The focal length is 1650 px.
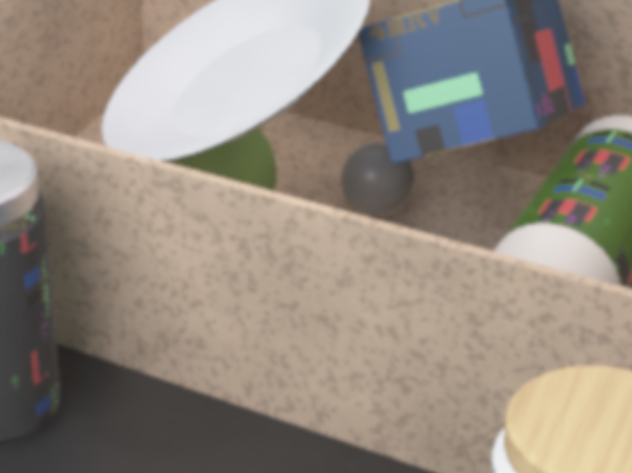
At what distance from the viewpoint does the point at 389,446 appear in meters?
0.747

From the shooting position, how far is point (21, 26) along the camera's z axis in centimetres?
88.9

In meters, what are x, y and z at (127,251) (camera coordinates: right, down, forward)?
(-0.087, 0.007, 0.758)

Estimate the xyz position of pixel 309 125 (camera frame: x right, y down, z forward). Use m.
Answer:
(-0.004, -0.066, 0.991)

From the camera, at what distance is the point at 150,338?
2.560 ft

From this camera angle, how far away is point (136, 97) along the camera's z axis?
0.847 m

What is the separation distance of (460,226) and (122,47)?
0.243 metres

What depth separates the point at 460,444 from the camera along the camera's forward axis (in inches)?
28.64

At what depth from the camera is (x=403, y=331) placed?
27.94 inches

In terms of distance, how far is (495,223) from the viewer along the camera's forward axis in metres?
0.906

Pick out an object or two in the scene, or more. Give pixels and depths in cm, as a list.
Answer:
- ball [375,180]: 88.4 cm
- box [472,70]: 78.9 cm

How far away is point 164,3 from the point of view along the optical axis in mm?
1001
